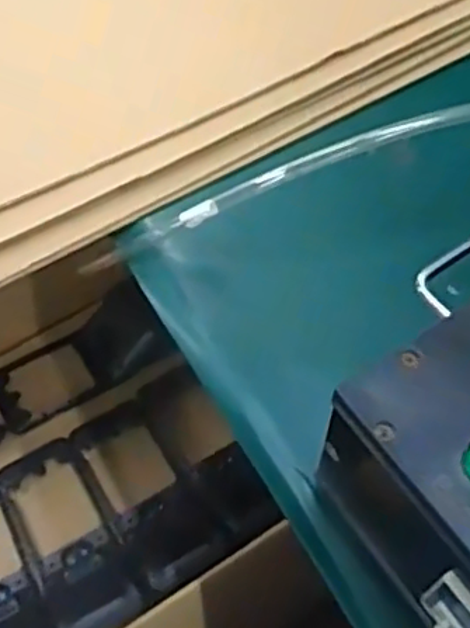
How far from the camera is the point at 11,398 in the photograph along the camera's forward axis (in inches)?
29.07

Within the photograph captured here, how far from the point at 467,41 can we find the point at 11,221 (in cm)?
31.3

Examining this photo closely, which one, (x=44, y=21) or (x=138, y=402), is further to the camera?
(x=138, y=402)

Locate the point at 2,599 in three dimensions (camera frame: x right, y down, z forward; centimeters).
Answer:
(-19.4, 23.6, 64.7)

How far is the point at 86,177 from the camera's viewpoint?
1.517 feet

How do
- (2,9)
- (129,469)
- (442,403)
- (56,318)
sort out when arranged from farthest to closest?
(56,318)
(129,469)
(2,9)
(442,403)

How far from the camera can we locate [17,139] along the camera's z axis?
67.0 cm

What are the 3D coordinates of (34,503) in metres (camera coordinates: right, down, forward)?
(-0.178, 0.167, 0.690)

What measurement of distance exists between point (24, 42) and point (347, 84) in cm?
30.0

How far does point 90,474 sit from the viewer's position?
70.0 centimetres

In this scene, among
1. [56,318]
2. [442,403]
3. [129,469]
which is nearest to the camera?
[442,403]

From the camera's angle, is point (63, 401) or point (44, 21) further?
point (63, 401)

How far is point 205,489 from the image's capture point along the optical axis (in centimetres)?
69.0

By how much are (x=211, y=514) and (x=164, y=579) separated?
0.071 metres

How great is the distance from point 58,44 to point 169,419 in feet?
1.139

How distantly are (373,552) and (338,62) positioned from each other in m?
0.298

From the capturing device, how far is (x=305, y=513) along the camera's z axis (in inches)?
15.04

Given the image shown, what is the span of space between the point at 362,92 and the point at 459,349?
25.2cm

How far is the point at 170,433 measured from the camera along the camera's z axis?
723mm

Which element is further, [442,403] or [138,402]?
[138,402]

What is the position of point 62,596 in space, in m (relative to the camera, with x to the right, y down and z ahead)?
(-0.140, 0.226, 0.632)

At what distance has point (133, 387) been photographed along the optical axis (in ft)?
2.434

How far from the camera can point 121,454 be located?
0.705 metres
